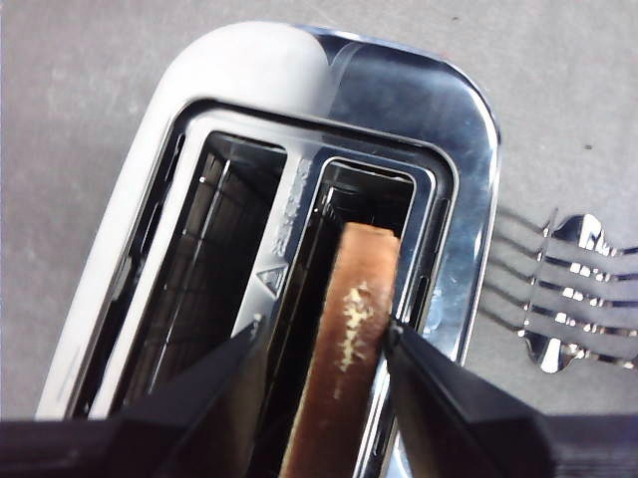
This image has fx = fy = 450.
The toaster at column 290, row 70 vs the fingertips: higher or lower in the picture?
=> higher
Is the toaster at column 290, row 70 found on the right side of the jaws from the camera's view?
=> no
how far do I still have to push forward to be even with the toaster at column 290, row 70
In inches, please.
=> 3.6 inches
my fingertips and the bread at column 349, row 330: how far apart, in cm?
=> 1.2 centimetres
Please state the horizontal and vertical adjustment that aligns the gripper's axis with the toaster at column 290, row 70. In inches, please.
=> left 0.6 inches / up 2.8 inches
